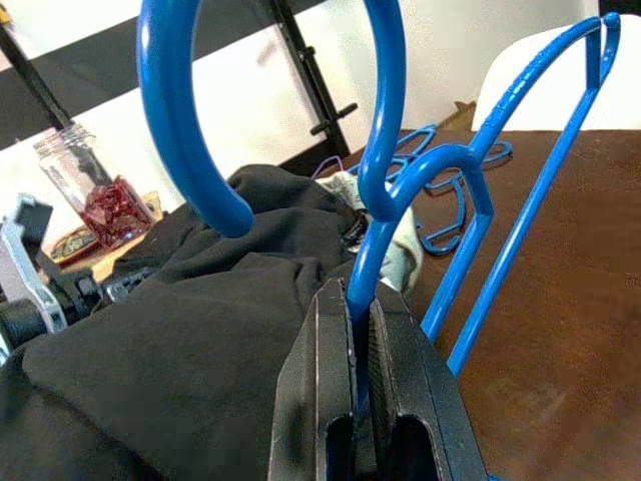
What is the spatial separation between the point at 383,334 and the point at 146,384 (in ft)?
0.399

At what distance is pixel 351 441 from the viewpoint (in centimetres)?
6.5

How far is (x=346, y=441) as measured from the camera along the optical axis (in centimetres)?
6.4

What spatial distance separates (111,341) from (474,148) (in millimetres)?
163

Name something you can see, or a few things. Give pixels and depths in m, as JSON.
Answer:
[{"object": "blue rod", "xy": [374, 261], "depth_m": 0.093}]

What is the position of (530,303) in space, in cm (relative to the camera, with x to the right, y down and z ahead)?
(14.7, 4.8, 28.3)

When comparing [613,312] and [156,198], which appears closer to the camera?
[613,312]

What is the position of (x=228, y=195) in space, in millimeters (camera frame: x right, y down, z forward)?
(-17, -7, 74)

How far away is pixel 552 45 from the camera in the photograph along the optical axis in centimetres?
14.5

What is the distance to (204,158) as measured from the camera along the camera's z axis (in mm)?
68

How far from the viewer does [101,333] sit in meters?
0.179

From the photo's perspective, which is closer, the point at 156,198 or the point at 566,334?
the point at 566,334

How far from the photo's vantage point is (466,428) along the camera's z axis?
0.065 metres

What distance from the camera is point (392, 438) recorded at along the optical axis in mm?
67

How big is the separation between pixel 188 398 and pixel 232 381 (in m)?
0.018

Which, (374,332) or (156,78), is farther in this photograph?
(374,332)

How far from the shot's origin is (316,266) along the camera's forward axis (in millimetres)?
210

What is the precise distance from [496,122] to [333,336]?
0.085 metres
